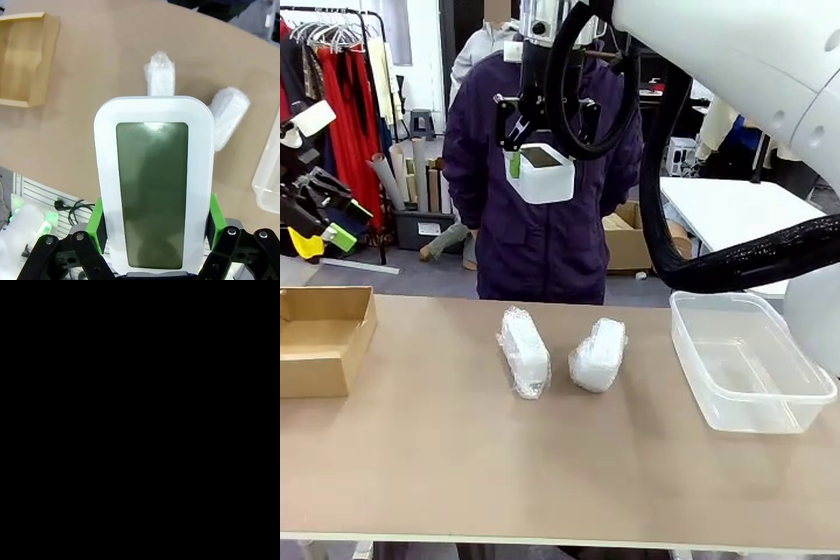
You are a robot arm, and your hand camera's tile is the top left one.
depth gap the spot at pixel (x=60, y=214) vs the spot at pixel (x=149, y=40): 0.287 metres.
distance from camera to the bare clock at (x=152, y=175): 0.111 metres.
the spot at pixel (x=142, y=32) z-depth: 0.492 metres.
